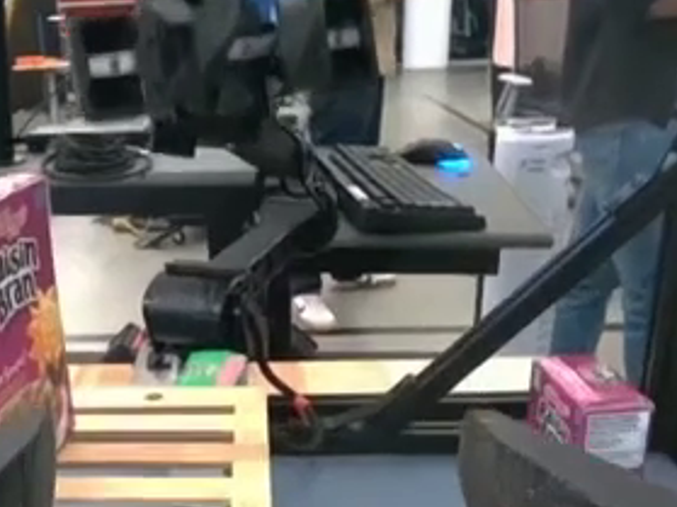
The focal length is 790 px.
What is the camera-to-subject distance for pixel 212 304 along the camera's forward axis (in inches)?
22.95

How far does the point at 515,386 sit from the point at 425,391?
5.58 inches

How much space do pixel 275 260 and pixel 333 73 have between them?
0.247 metres

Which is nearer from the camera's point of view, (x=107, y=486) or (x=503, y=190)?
(x=107, y=486)

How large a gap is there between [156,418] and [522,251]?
841mm

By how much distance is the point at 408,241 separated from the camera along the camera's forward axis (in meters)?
1.026

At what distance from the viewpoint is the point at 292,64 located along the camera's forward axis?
0.462m

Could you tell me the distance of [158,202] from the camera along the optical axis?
3.221 feet

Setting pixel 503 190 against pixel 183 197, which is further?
pixel 503 190

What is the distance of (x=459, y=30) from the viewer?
17.638 feet

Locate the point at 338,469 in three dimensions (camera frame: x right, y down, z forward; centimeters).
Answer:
(-0.2, 17.2, 62.6)

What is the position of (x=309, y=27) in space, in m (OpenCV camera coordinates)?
(-0.018, -0.126, 0.452)

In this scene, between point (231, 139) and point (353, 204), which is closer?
point (231, 139)

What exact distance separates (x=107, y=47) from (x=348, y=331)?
2.416m

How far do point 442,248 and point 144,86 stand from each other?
2.036ft

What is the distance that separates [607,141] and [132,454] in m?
1.421

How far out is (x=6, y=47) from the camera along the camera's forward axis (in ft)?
3.417

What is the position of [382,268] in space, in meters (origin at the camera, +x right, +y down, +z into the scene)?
(0.050, 0.020, 1.029)

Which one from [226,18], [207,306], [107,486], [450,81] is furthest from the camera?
[450,81]

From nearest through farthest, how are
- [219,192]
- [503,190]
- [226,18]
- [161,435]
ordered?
[161,435], [226,18], [219,192], [503,190]

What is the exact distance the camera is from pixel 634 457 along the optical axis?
502 millimetres

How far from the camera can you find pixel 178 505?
0.995ft

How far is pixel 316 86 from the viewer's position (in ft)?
1.550
